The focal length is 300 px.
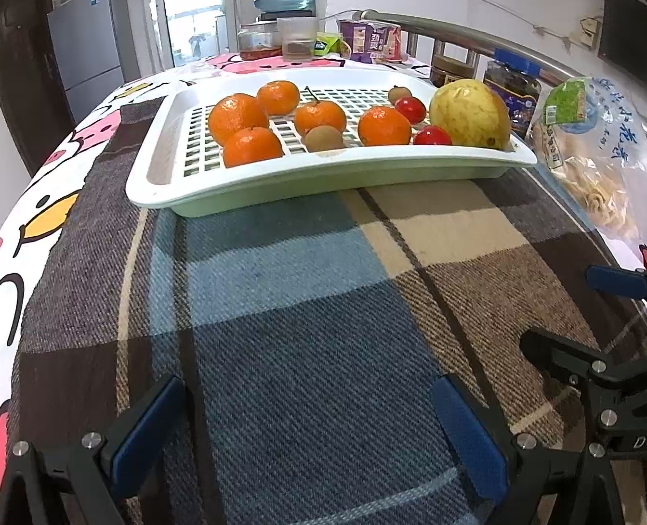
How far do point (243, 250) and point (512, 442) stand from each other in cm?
14.4

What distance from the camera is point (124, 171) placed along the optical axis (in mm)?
215

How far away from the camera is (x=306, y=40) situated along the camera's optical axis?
0.50m

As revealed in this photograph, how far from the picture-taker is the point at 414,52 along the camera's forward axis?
2.319 ft

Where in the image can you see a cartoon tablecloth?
(15, 259)

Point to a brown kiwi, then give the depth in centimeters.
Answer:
(324, 138), 18.0 centimeters

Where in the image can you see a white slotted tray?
(169,186)

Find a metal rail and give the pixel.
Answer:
[506, 40]

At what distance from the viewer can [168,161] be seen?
0.19 meters

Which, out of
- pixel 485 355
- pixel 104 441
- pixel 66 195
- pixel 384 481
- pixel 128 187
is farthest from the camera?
pixel 66 195

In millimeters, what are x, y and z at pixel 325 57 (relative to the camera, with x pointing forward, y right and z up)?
(531, 11, 449)

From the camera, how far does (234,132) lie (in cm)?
18.1

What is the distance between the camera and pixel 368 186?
194mm

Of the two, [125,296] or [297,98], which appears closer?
[125,296]

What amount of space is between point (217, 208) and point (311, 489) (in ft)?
0.50

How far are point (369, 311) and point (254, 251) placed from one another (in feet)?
0.22

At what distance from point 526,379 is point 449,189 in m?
0.14

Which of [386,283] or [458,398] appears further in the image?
[386,283]

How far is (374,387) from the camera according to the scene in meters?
0.11

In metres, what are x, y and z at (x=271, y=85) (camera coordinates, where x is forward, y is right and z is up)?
(0.236, -0.045, 0.165)

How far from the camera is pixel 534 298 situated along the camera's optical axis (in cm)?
13.9

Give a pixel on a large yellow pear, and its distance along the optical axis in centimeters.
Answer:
(470,114), 18.1 centimeters
